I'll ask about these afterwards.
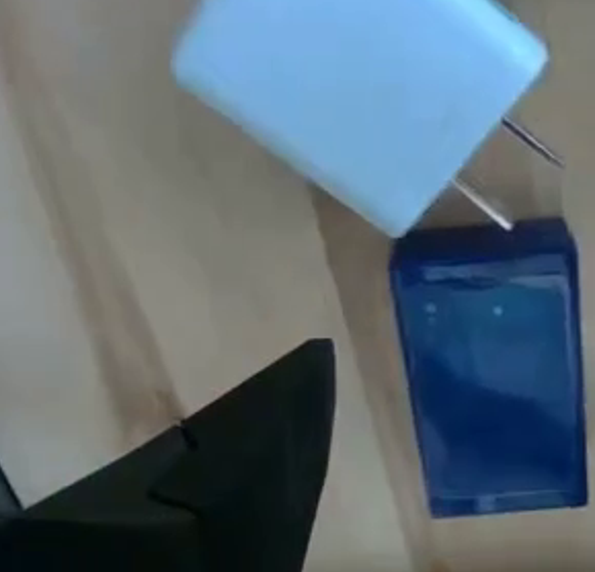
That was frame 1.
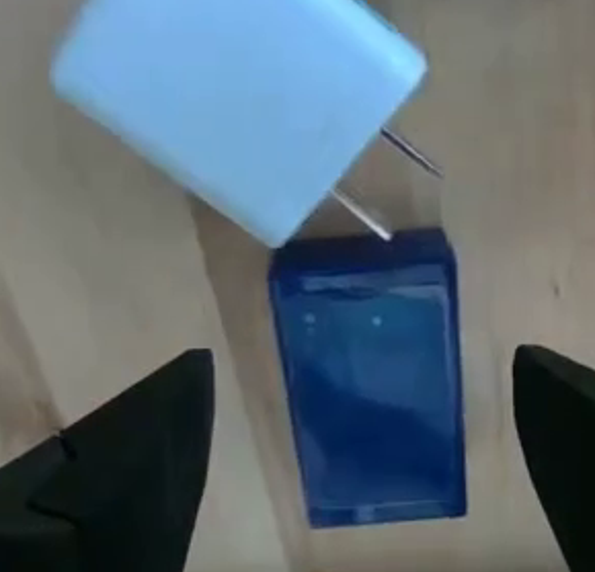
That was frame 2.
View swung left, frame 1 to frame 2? no
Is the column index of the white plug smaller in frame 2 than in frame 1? yes
